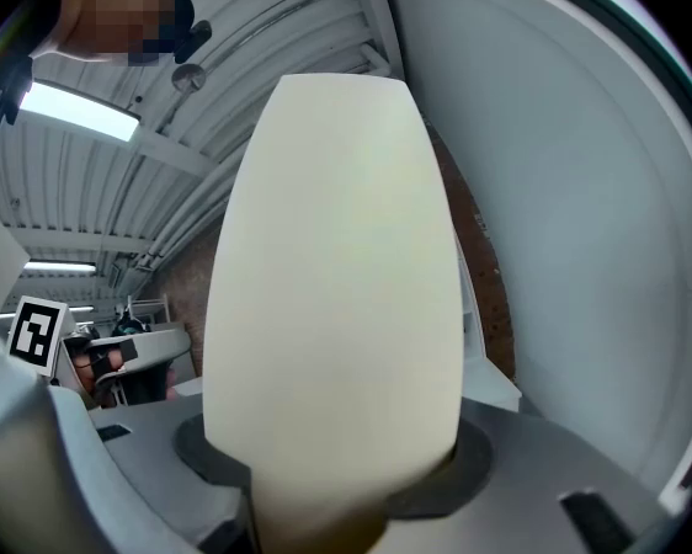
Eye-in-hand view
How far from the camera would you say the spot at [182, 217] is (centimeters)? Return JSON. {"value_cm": 161}
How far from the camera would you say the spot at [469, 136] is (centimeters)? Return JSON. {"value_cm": 87}
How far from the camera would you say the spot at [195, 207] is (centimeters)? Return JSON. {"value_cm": 162}
